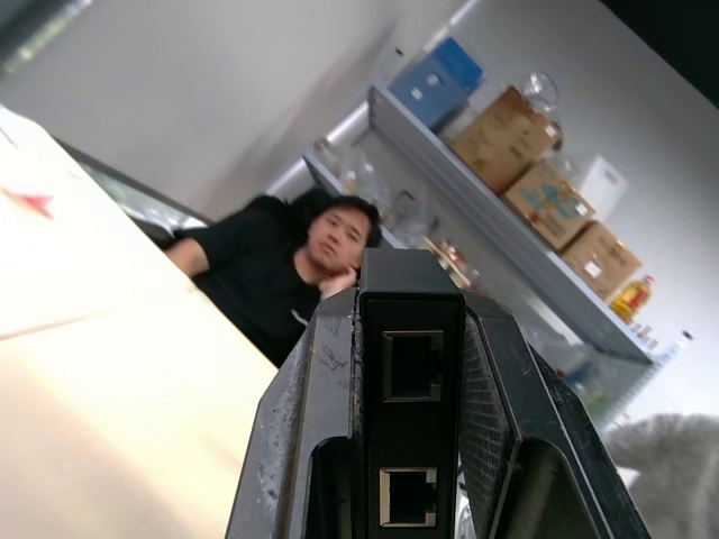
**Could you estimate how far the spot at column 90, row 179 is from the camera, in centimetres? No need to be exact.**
70 cm.

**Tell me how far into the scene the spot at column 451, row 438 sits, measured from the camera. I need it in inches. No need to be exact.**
3 in.

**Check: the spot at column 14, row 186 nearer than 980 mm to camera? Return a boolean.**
True

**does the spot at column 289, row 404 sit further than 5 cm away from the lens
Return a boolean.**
True

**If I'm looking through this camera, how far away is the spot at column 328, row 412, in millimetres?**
61 mm.

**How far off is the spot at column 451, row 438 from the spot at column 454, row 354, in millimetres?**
17 mm.

